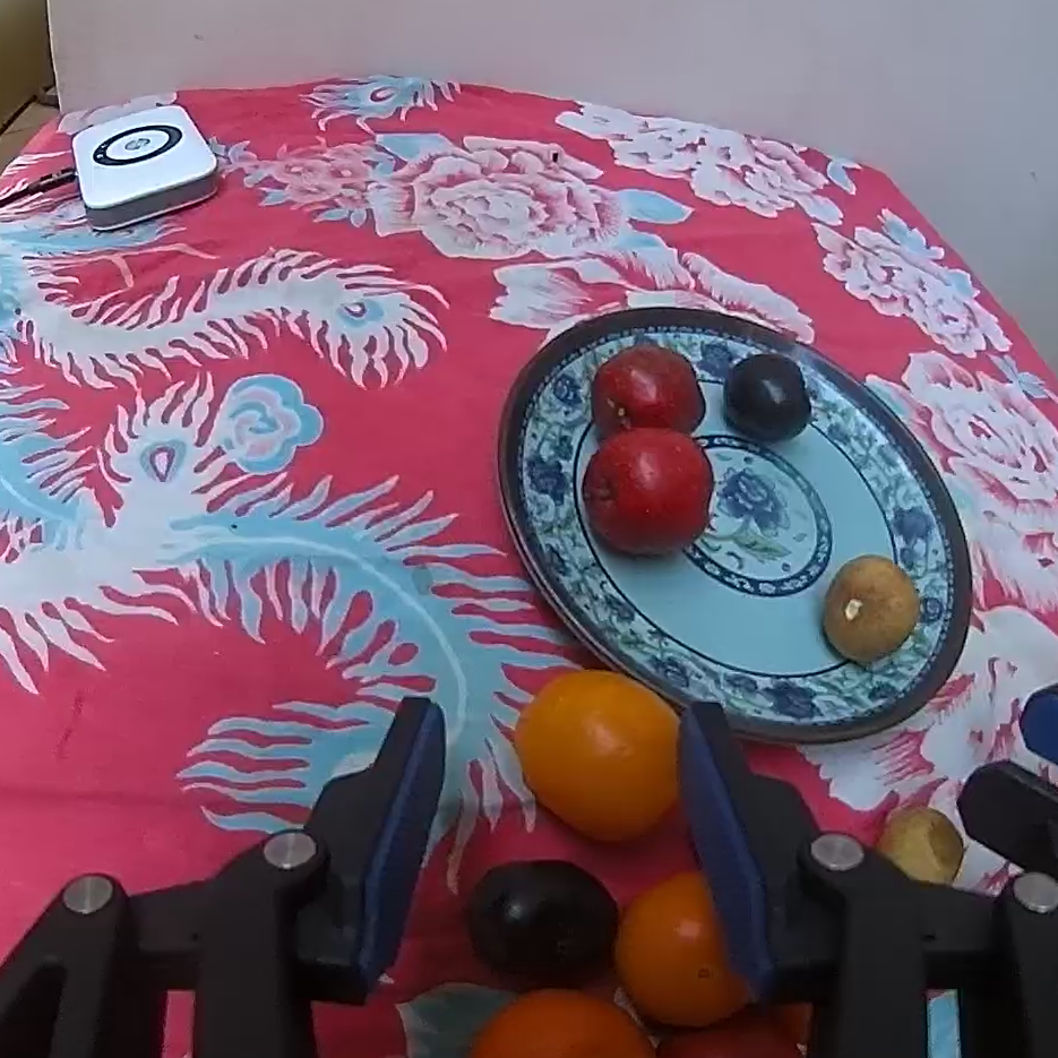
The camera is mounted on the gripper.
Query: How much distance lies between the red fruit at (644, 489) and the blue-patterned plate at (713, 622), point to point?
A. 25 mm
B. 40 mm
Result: B
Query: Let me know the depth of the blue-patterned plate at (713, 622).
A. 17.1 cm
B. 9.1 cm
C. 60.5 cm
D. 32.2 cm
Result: A
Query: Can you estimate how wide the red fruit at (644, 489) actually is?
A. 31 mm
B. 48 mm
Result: A
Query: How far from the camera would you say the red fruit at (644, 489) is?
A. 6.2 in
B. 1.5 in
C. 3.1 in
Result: A
